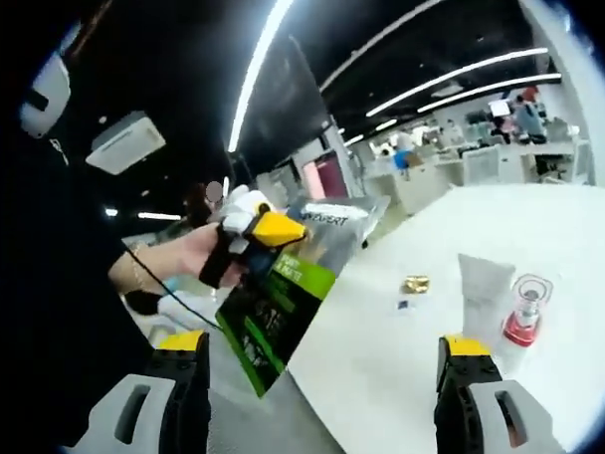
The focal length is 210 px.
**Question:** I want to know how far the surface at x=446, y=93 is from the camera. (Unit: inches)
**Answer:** Depth: 126.3 in.

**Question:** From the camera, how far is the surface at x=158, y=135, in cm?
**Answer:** The depth is 209.7 cm.

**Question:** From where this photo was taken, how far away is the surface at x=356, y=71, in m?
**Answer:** 2.825 m from the camera.

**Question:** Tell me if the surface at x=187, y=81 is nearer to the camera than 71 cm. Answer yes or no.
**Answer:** No

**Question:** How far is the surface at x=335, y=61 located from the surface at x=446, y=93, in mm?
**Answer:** roughly 2884 mm

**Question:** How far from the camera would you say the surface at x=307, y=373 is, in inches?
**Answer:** Looks like 11.8 in.

